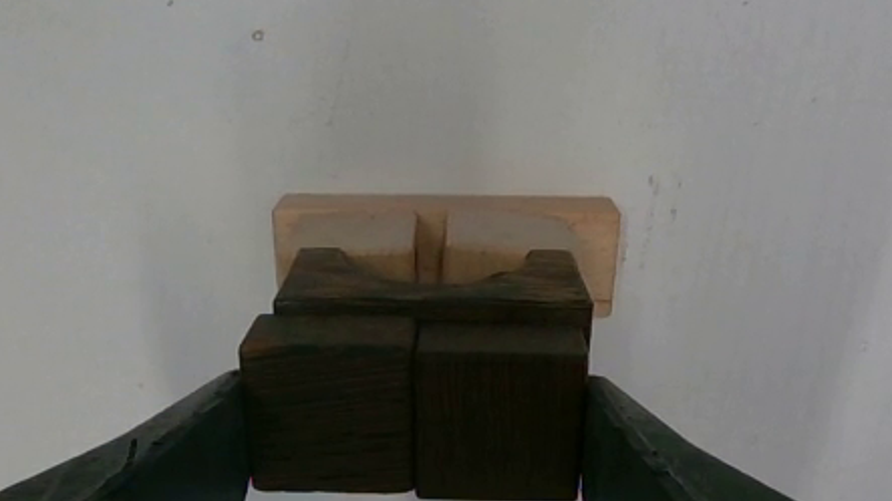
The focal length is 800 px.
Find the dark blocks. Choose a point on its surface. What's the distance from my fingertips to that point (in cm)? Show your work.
Where the fingertips would meet: pixel (414, 390), depth ≈ 14.9 cm
Dark blocks: pixel (425, 397), depth ≈ 13.8 cm
Ahead = object depth − fingertip depth = 13.8 − 14.9 = -1.1 cm
Right of the fingertips ≈ 0.2 cm
Down from the fingertips ≈ 0.0 cm
Total distance = √(ahead² + right² + down²) = √((-1.1)² + 0.2² + 0.0²) = 1.1 cm
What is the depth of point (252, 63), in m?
0.20
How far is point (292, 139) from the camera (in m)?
0.21
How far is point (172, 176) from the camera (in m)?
0.21
